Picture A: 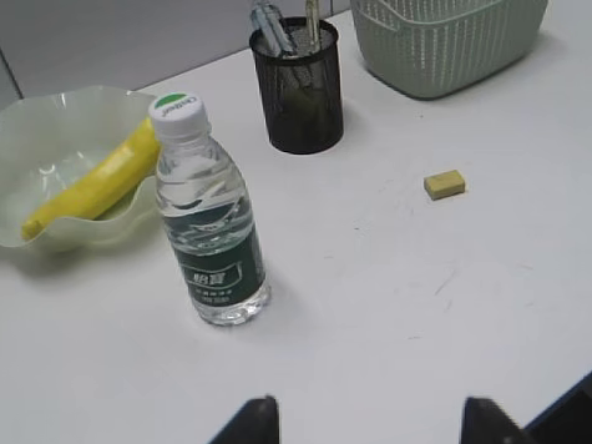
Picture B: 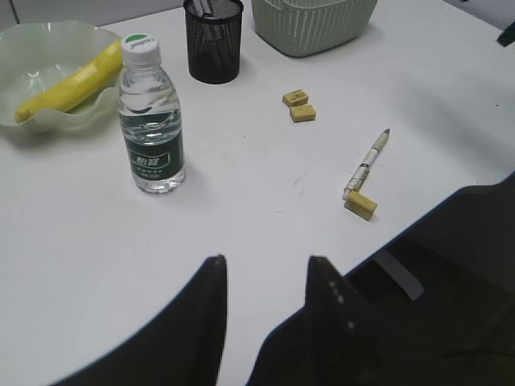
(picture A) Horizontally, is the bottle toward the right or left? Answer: left
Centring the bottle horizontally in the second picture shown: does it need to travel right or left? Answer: right
